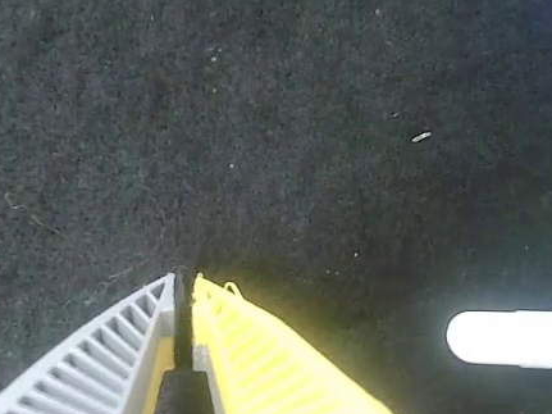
* **est. distance the point at (369, 263) to the point at (286, 251) (mm):** 20
* **distance from camera to the point at (369, 263) (mm):** 140
* **nearer item, the point at (334, 383) vs the point at (286, 251):** point at (334, 383)
* **range to the point at (328, 113) (mm):** 142
* **Euclidean distance the point at (328, 113) to the point at (409, 233) (mm):** 35
